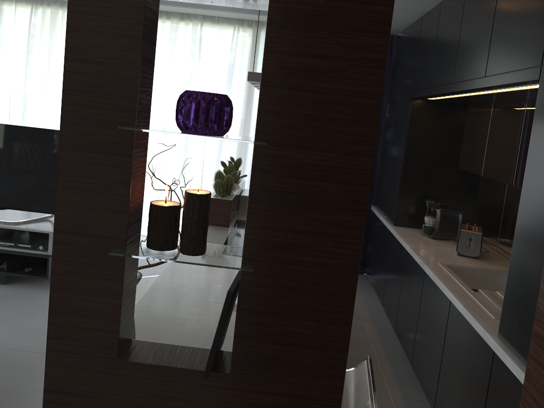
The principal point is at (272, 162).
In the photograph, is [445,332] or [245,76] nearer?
[445,332]

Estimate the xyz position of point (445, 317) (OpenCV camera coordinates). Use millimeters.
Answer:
(977, 878, 2643)

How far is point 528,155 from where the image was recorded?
76.3 inches

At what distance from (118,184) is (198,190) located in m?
0.19

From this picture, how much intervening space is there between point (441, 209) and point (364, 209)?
2865 mm

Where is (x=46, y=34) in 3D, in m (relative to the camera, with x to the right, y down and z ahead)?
(-2.47, -1.39, 5.13)

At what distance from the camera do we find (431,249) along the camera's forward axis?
11.2ft

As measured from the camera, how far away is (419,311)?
3.10 m

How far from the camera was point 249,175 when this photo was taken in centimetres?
512

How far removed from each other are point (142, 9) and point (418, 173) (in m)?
3.37

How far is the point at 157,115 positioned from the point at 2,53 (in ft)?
6.00

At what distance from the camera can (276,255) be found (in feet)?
3.59

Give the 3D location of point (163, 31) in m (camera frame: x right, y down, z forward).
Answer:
(-1.16, -1.40, 5.01)

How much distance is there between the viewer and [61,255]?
112cm

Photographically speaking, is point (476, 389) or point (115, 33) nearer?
point (115, 33)

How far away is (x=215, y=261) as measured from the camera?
1099 millimetres

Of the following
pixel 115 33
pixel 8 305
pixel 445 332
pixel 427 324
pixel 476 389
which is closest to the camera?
pixel 115 33

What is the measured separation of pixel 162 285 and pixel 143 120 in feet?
4.21

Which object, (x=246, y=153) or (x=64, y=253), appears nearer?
(x=64, y=253)

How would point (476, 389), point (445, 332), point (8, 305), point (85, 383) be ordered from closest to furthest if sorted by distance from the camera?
1. point (85, 383)
2. point (476, 389)
3. point (445, 332)
4. point (8, 305)

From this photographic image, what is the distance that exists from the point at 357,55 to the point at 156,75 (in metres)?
4.32

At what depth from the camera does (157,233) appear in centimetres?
112

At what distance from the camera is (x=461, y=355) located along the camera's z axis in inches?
93.4
